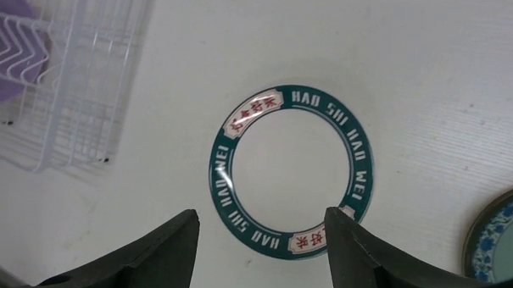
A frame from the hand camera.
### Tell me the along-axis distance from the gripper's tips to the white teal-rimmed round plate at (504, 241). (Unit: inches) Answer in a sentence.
The approach-axis offset between the TCP and the white teal-rimmed round plate at (504, 241) is 2.2 inches.

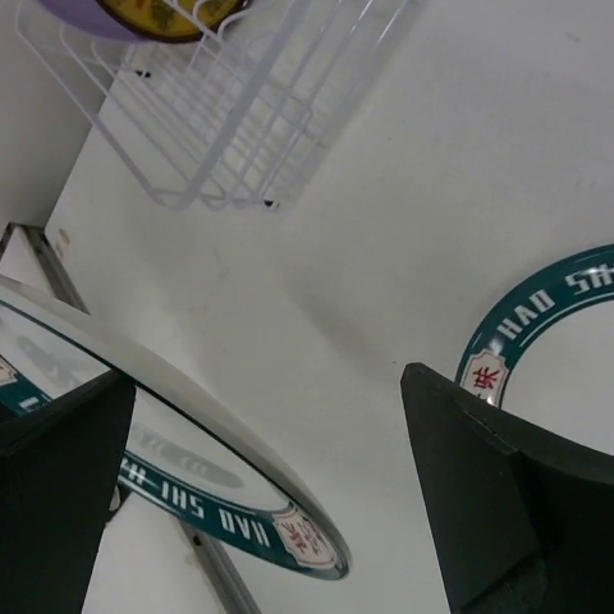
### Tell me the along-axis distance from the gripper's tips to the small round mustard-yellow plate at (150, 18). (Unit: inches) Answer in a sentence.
The approach-axis offset between the TCP and the small round mustard-yellow plate at (150, 18) is 14.1 inches.

